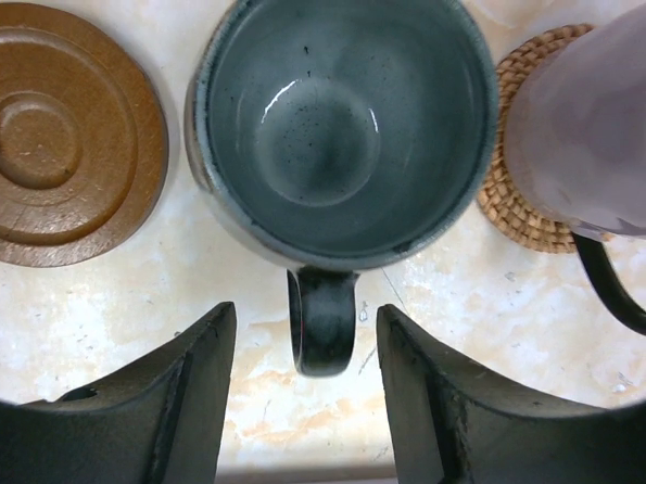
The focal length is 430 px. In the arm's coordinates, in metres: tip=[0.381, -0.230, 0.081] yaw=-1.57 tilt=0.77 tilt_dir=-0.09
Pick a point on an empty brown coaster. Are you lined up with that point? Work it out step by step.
Empty brown coaster: at (50, 130)
Going straight down, the gripper lands at: (306, 315)
Gap right in the picture ≈ -0.108 m
Gap up in the picture ≈ 0.073 m
Picture right, in the arm's axes = (cos(yaw), sin(yaw)) = (cos(-1.57), sin(-1.57)) = (0.001, -1.000)
Picture up, in the arm's axes = (-sin(yaw), cos(yaw)) = (1.000, 0.001)
Move = gap right * picture right + gap up * picture up = -0.108 * (0.001, -1.000) + 0.073 * (1.000, 0.001) = (0.073, 0.108) m
Goal = tip + move = (0.381, -0.230) + (0.073, 0.108) = (0.454, -0.122) m
Distance to move = sqrt(0.073^2 + 0.108^2) = 0.130 m
Lined up (within 0.02 m)? 0.130 >= 0.02, so no
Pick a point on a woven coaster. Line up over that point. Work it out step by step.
Woven coaster: at (521, 212)
Going straight down, the gripper lands at: (306, 315)
Gap right in the picture ≈ 0.111 m
Gap up in the picture ≈ 0.037 m
Picture right, in the arm's axes = (cos(yaw), sin(yaw)) = (cos(-1.57), sin(-1.57)) = (0.001, -1.000)
Picture up, in the arm's axes = (-sin(yaw), cos(yaw)) = (1.000, 0.001)
Move = gap right * picture right + gap up * picture up = 0.111 * (0.001, -1.000) + 0.037 * (1.000, 0.001) = (0.037, -0.111) m
Goal = tip + move = (0.381, -0.230) + (0.037, -0.111) = (0.418, -0.341) m
Distance to move = sqrt(0.037^2 + (-0.111)^2) = 0.117 m
Lined up already (within 0.02 m)? 0.117 >= 0.02, so no
